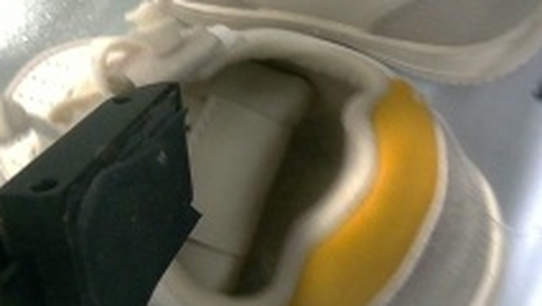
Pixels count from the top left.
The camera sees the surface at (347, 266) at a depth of 3.8 inches.
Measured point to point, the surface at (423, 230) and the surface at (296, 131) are 1.4 inches apart.
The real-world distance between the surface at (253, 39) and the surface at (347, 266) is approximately 1.9 inches.
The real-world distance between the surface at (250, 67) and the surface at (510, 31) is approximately 2.9 inches.
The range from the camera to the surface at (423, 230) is 3.7 inches.
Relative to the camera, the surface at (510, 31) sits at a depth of 5.5 inches.
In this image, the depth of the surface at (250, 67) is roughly 4.5 inches.
